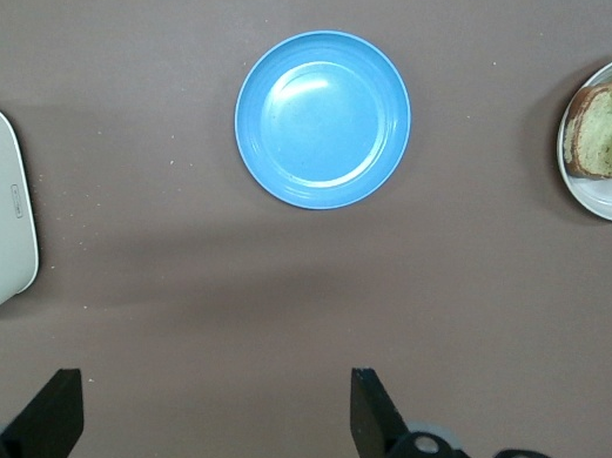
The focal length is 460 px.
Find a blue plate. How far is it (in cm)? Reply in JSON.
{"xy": [322, 112], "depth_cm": 52.5}
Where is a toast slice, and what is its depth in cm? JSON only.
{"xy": [591, 130], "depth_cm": 50.2}
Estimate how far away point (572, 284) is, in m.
0.57
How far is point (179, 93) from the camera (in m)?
0.53
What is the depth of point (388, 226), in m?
0.56
